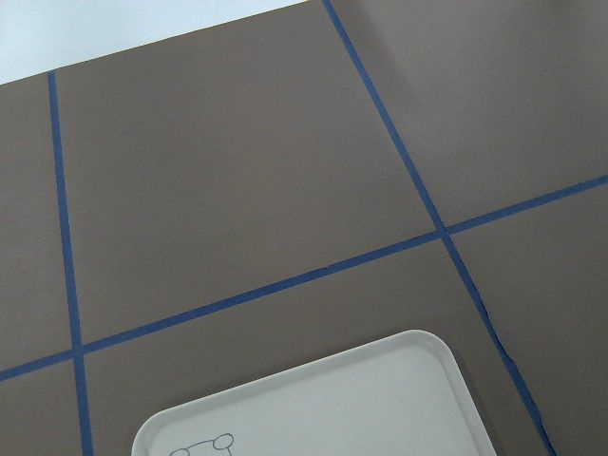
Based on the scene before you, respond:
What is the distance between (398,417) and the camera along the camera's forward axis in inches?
15.97

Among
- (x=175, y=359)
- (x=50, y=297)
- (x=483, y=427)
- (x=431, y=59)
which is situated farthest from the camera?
(x=431, y=59)

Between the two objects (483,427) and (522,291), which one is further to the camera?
(522,291)

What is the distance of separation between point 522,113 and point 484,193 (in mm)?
126

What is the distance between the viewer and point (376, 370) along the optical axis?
1.388 ft

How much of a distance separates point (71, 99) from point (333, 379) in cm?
49.1

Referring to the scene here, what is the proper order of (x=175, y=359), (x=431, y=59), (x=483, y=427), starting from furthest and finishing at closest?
(x=431, y=59)
(x=175, y=359)
(x=483, y=427)

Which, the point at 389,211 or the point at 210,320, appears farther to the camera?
the point at 389,211

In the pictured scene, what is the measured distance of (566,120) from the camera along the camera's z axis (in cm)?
53.1

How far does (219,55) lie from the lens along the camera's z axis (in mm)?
603

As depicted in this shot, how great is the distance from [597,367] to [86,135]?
2.043ft

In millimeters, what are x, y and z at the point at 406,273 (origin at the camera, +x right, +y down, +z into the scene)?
(106, 45, 463)

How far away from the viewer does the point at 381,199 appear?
0.500m

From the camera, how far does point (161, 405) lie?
0.422 m

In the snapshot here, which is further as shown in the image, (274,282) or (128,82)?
(128,82)

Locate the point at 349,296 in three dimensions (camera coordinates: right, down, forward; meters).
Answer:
(0.046, 0.068, 0.456)

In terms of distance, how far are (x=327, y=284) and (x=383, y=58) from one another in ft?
1.054

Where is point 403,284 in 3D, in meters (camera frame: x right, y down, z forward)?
(0.102, 0.056, 0.458)

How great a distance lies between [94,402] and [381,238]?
33.1 centimetres

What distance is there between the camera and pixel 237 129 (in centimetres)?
55.1

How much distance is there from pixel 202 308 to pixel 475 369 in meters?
0.276

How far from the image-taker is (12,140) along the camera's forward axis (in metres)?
0.563

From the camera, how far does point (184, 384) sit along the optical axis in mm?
428
